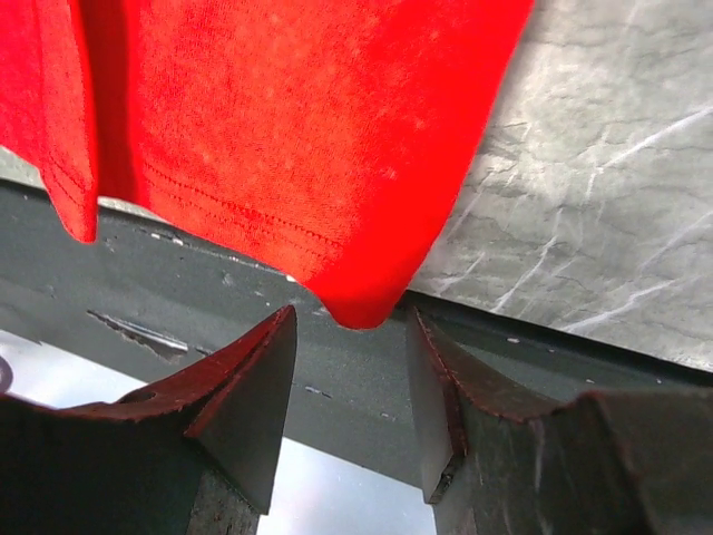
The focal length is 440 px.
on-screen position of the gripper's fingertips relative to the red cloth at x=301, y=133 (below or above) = below
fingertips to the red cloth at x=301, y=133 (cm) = 6.3
